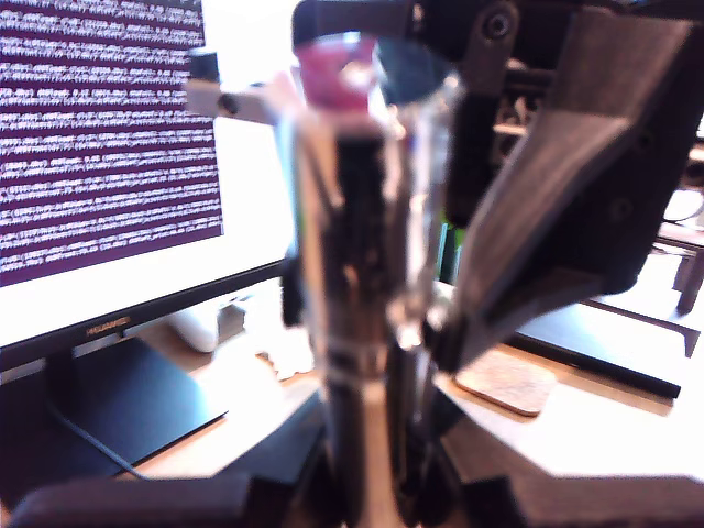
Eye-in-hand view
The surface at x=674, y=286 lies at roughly 33.3 in from the camera.
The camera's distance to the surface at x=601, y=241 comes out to 4.7 in.
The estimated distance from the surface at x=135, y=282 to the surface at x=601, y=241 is 14.9 in.
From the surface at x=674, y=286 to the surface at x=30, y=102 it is 36.0 in.
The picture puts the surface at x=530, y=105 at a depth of 5.0 in.
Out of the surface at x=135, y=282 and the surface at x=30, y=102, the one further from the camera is the surface at x=135, y=282.
